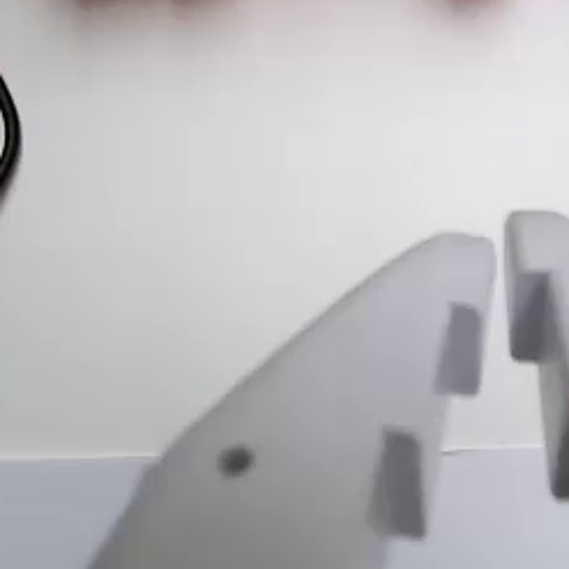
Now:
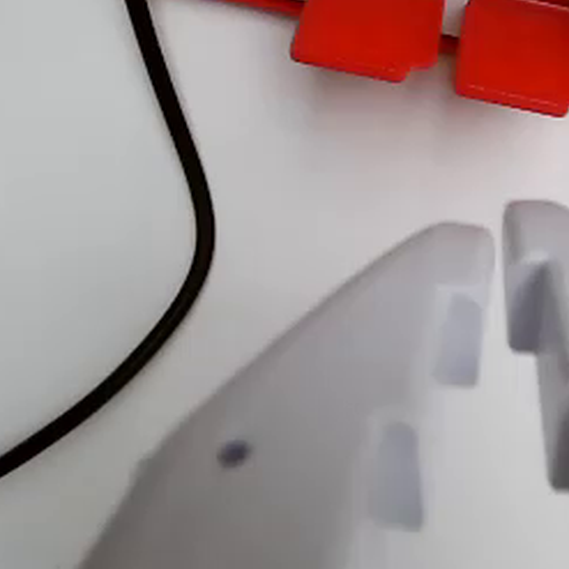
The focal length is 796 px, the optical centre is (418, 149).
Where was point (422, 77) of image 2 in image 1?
out of view
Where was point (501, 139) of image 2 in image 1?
[218, 16]
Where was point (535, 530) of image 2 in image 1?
[309, 301]
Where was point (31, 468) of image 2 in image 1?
out of view
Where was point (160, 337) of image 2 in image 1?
out of view
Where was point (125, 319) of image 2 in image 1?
out of view
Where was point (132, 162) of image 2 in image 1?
out of view
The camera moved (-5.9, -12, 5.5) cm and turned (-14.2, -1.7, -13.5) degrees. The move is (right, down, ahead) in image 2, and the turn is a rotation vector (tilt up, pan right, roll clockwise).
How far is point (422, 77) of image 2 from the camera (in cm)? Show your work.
In image 1: out of view, so can't triangulate
Estimated depth ≈ 19.2 cm
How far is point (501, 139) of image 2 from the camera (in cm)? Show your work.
In image 1: (218, 16)
Lens distortion: small
With the camera's turn undone = (218, 16) rotated by (14.2, 1.7, 13.5) degrees = (291, -242)
Parallax in y = -242 - 139 = -381 px
Pixels from centre = -242 - 149 = -391 px
Depth = (focal length · move down - pixels from centre · move ahead) / parallax = (796 · (-12) - (-391) · 5.5) / (-381) = (-9552 - (-2150.5)) / (-381) = -7401.5 / (-381) = 19.4 cm
